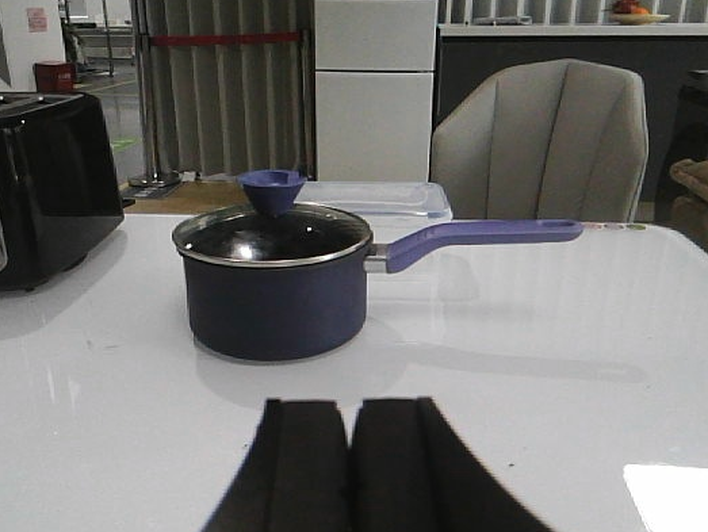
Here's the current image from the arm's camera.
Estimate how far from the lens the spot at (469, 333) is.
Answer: 59.9 centimetres
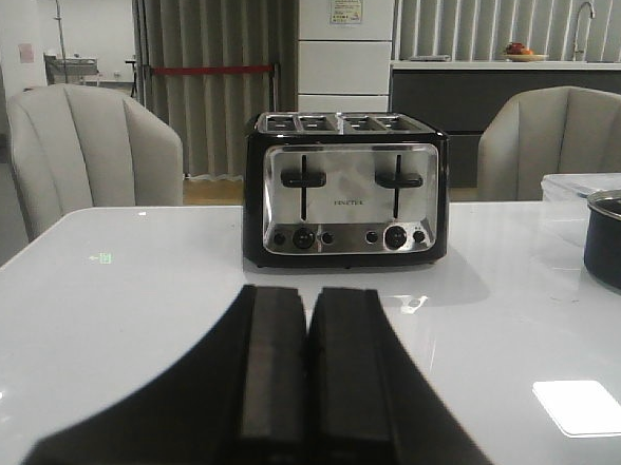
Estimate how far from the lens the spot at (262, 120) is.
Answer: 73.8 centimetres
